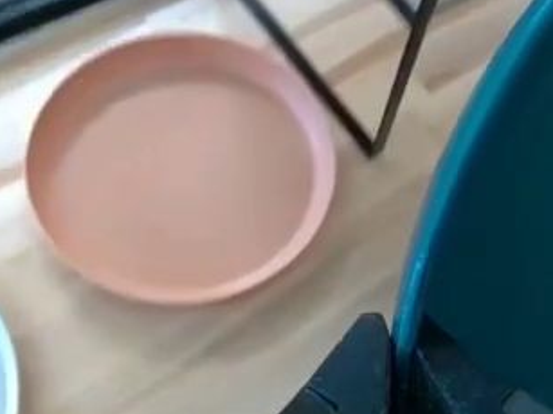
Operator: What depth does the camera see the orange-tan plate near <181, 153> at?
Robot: 38.2 cm
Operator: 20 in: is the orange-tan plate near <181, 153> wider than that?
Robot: no
